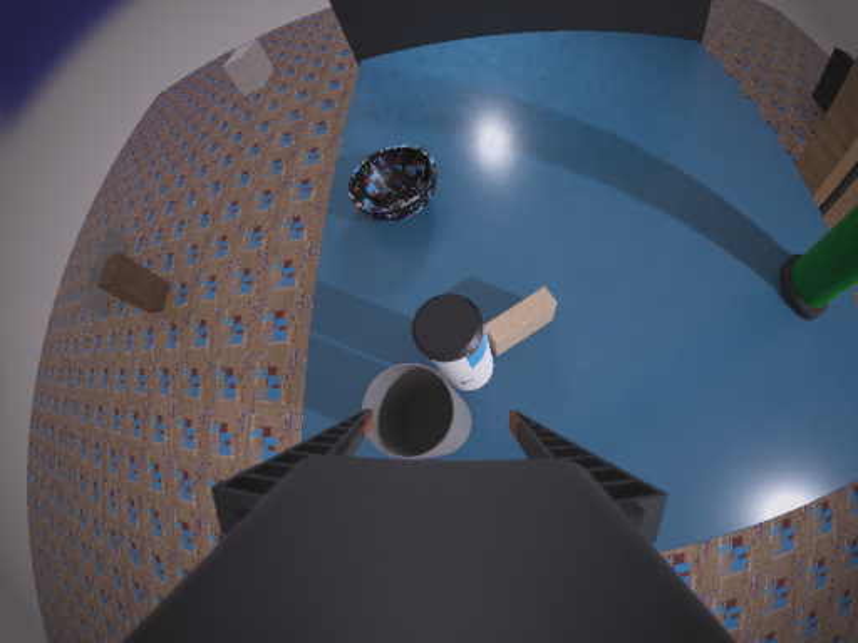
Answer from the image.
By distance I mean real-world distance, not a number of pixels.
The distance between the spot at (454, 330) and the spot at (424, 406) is 14.7 centimetres.
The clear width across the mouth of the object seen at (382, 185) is 10.7 centimetres.
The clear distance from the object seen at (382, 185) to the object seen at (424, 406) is 20.4 centimetres.
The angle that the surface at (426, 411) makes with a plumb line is 90 deg.
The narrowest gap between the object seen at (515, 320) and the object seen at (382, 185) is 17.5 centimetres.
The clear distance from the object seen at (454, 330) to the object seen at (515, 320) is 0.5 centimetres.
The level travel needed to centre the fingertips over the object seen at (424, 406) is 4.8 centimetres.
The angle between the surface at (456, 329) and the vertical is 90 deg.
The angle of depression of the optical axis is 66 deg.
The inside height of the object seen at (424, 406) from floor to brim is 11.2 centimetres.
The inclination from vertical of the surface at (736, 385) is 90 deg.
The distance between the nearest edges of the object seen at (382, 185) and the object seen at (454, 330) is 16.6 centimetres.
